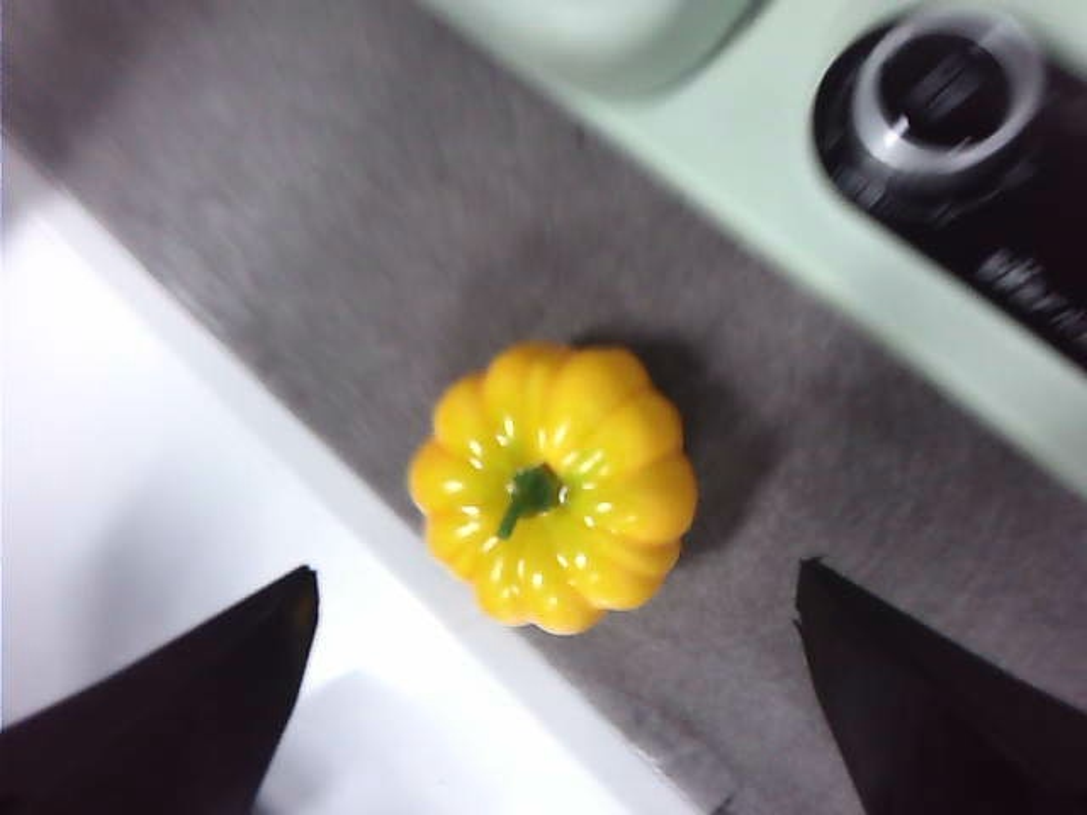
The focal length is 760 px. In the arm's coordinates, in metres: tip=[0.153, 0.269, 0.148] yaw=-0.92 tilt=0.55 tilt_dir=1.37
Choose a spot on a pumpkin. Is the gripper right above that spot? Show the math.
Pumpkin: pixel (554, 486)
Spot straight below the gripper: (672, 531)
Error right in the picture ≈ -0.029 m
Error up in the picture ≈ 0.011 m
Picture right, in the arm's axes = (cos(yaw), sin(yaw)) = (cos(-0.92), sin(-0.92)) = (0.606, -0.796)
Picture up, in the arm's axes = (-sin(yaw), cos(yaw)) = (0.796, 0.606)
Move = error right × picture right + error up × picture up = -0.029 × (0.606, -0.796) + 0.011 × (0.796, 0.606) = (-0.009, 0.030) m
New position = tip + move = (0.153, 0.269) + (-0.009, 0.030) = (0.144, 0.299) m
Distance to move = √((-0.009)² + 0.030²) = 0.031 m
Lined up (within 0.02 m)? 0.031 ≥ 0.02, so no
